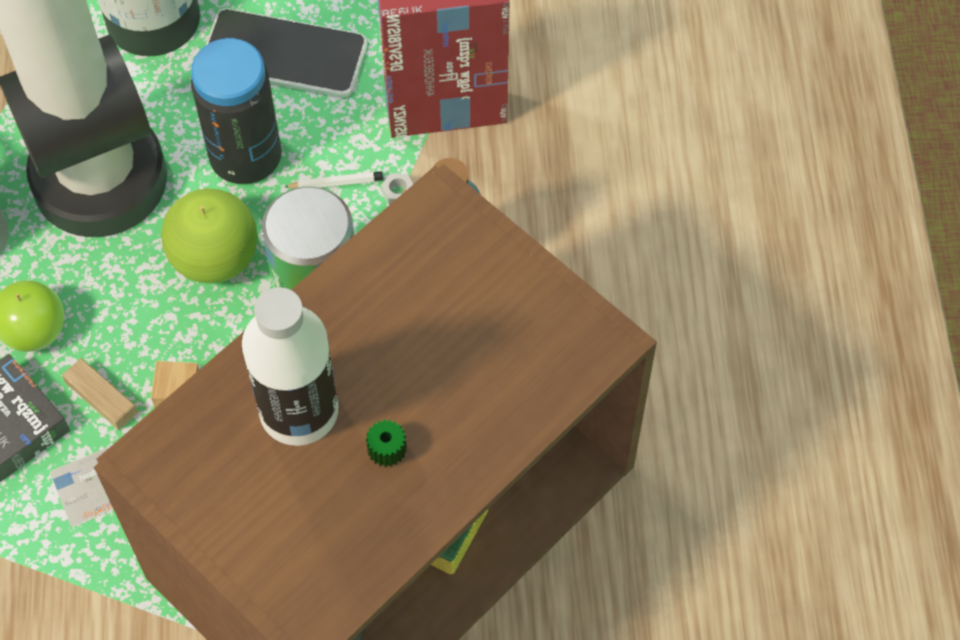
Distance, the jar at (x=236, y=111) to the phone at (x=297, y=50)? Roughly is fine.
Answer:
0.2 m
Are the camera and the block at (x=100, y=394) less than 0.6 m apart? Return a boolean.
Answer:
false
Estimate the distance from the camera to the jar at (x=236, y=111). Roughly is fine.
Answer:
1.6 m
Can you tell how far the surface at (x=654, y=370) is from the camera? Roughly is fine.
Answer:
1.6 m
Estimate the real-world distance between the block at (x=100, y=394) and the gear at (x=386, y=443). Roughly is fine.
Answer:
0.4 m
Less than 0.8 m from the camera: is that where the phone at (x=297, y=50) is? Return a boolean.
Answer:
false
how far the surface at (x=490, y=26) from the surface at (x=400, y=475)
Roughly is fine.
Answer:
0.4 m
